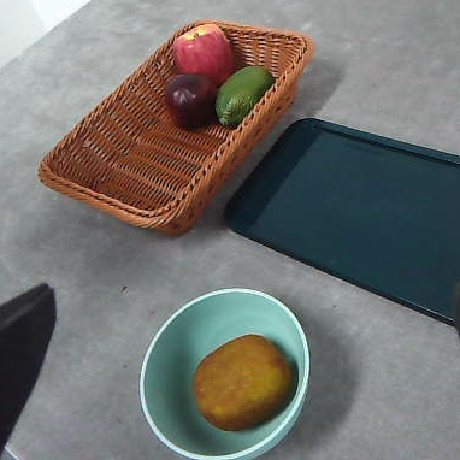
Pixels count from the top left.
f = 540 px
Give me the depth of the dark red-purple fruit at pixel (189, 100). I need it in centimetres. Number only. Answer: 59.0
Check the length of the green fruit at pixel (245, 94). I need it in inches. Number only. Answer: 3.0
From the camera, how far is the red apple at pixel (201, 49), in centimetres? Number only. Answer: 62.2
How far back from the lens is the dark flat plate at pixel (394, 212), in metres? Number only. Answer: 0.494
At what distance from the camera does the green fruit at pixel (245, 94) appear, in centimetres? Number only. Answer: 57.8
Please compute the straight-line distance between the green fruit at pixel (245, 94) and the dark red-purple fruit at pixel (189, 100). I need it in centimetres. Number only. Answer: 6.2
